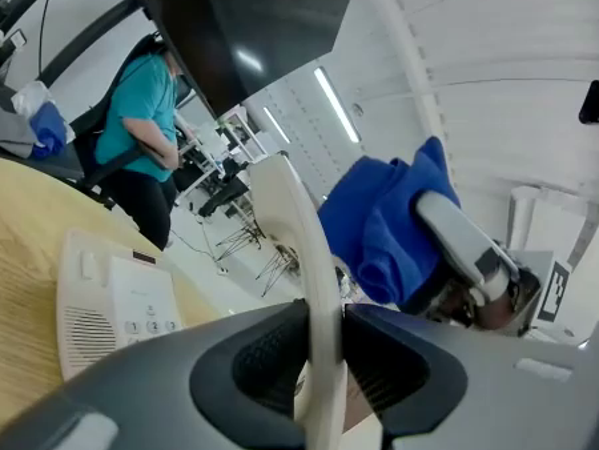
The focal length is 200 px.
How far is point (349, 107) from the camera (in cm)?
303.5
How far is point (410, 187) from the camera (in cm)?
14.3
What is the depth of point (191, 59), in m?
0.445
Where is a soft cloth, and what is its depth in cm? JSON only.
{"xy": [370, 226], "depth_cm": 13.7}
